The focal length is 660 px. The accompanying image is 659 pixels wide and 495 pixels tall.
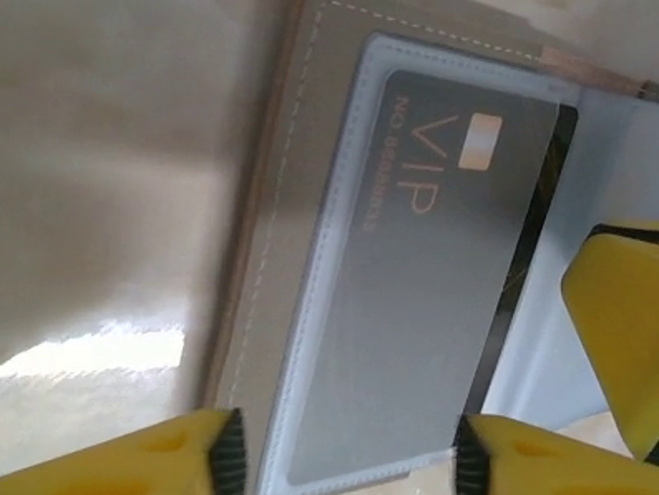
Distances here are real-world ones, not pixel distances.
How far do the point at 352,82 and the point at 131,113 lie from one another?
36mm

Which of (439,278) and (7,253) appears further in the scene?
(439,278)

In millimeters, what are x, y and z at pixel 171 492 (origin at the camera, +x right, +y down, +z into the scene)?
(-16, 25, 69)

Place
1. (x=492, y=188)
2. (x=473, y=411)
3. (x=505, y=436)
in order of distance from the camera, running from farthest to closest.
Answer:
(x=473, y=411) > (x=492, y=188) > (x=505, y=436)

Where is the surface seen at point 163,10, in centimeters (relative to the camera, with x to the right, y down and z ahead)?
(-2.4, -3.4, 9.2)

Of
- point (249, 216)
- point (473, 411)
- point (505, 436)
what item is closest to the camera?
point (505, 436)

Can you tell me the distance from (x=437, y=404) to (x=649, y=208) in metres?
0.077

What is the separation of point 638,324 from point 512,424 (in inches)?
1.80

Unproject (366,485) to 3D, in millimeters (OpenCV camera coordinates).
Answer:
(8, 54, 152)

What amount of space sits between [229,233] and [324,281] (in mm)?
20

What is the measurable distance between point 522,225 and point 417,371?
0.039m

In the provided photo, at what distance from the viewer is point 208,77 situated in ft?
0.325

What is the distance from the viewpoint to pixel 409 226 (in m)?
0.125

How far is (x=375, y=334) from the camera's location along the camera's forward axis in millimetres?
132

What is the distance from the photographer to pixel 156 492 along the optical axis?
0.070 m

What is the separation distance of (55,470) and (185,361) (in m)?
0.046

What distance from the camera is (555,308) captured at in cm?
16.3

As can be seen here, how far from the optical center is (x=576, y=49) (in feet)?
0.468

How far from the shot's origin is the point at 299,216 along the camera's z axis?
113 mm

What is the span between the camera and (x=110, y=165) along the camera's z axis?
0.097 metres

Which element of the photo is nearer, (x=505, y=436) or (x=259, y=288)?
(x=505, y=436)

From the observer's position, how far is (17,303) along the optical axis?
98 mm

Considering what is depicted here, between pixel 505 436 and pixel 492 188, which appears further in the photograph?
pixel 492 188
